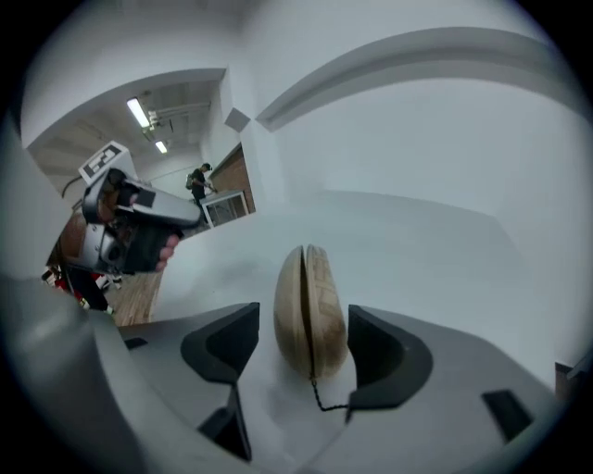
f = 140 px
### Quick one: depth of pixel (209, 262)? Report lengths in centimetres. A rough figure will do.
37 cm.

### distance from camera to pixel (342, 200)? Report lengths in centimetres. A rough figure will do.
70 cm.

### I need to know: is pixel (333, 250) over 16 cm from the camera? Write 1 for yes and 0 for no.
1

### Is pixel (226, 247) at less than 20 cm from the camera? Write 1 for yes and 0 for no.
0

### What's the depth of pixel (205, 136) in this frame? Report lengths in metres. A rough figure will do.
3.14 m.

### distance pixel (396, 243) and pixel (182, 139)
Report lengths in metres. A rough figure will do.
6.72 m.

